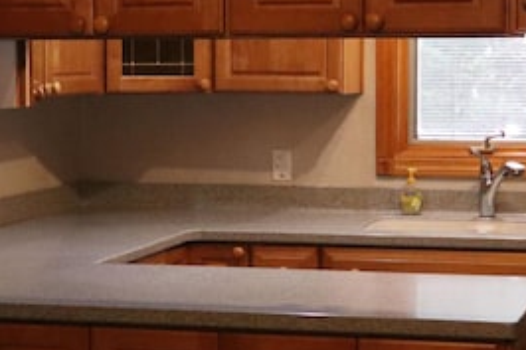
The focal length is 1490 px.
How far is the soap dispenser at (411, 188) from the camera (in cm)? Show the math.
Edges: (411, 166), (411, 215)
Real size ≈ 17.6 cm
Size in the image = 215 - 166 = 49 px
Distance = focal length * real size / size in the image = 1490 * 17.6 / 49 = 535.2 cm
